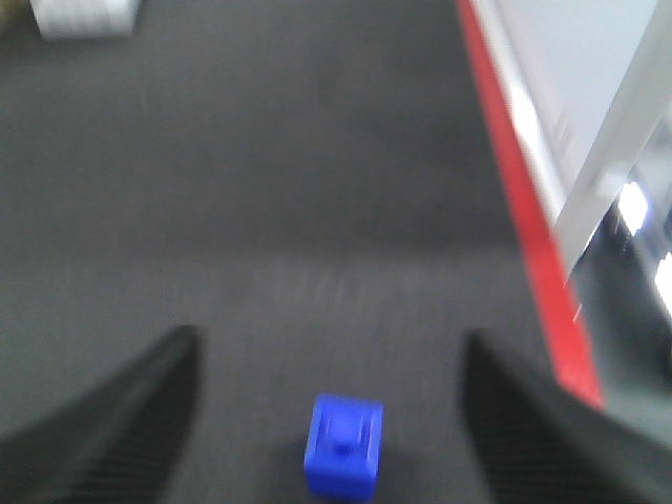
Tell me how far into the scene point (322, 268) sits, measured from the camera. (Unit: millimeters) About 512 mm
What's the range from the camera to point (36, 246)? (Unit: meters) About 0.53 m
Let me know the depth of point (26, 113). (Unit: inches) About 27 in
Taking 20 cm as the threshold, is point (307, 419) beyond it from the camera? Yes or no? Yes
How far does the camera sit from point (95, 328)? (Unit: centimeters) About 47 cm
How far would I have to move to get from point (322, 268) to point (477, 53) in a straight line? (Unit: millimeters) About 444 mm
